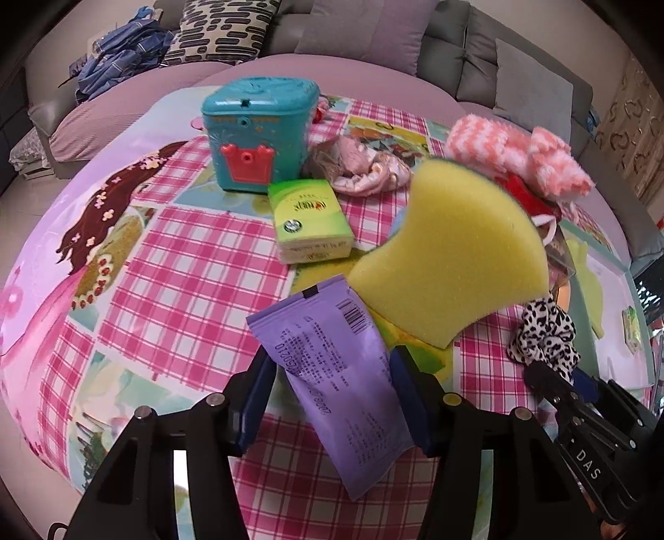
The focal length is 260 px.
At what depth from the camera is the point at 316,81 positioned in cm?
41.9

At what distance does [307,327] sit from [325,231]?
0.209 ft

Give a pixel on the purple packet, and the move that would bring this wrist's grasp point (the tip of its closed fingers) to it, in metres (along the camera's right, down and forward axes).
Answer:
(335, 373), offset (0.003, 0.005, -0.020)

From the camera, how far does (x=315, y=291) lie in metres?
0.12

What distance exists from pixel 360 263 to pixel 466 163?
0.454 feet

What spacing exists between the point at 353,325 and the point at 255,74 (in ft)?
2.06

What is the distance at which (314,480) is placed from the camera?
10.2 cm

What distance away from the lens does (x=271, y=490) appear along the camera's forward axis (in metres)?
0.10

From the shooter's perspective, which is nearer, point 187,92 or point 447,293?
point 447,293

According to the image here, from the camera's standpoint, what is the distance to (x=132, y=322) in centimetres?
12.9

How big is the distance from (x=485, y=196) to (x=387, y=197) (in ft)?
0.47

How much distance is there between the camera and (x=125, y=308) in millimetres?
132

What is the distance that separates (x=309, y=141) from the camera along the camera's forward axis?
0.25 metres

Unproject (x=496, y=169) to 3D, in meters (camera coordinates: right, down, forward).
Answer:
(0.133, -0.094, 0.157)

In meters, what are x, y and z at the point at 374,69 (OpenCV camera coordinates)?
(0.129, -0.645, 0.549)

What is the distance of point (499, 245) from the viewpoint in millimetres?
86

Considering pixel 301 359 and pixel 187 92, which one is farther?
pixel 187 92

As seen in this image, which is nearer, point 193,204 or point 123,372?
point 123,372
